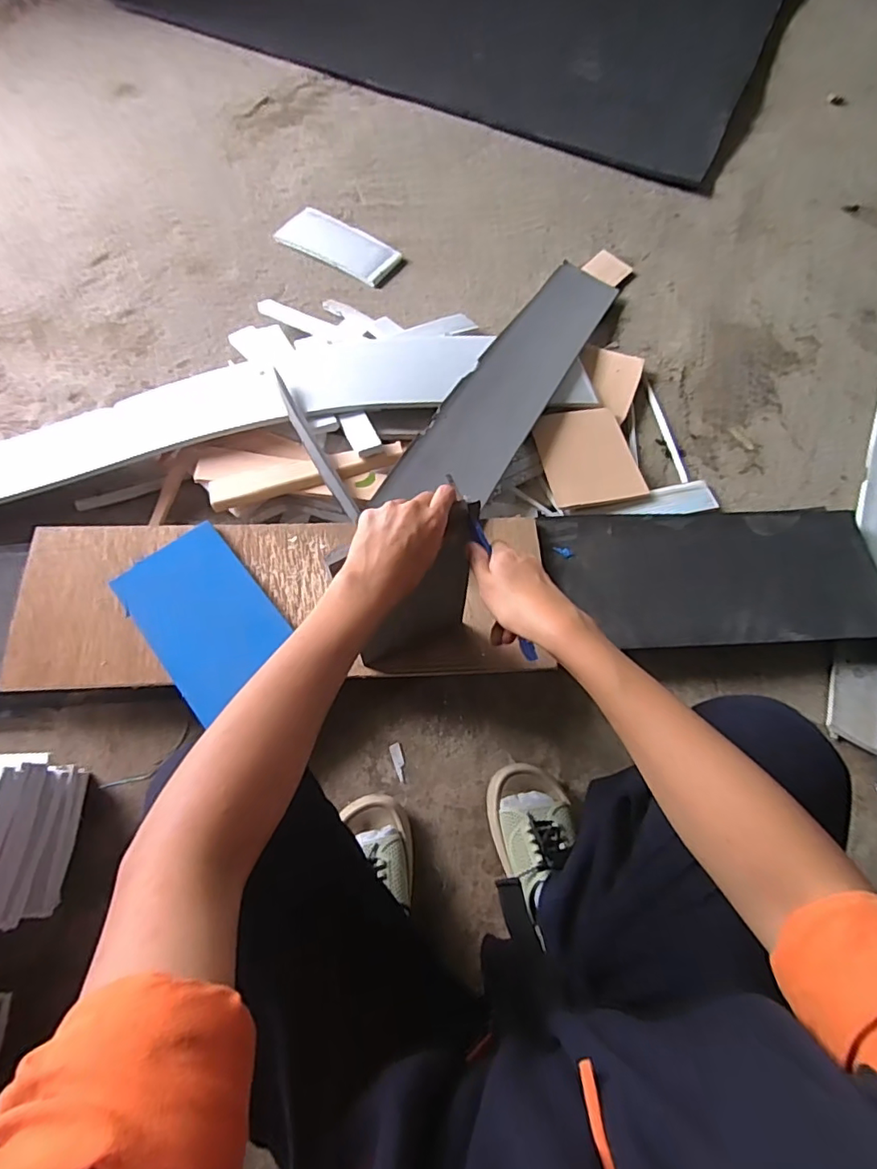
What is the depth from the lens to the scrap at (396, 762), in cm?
70.1
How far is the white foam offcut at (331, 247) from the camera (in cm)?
110.3
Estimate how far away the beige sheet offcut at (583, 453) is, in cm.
88.8
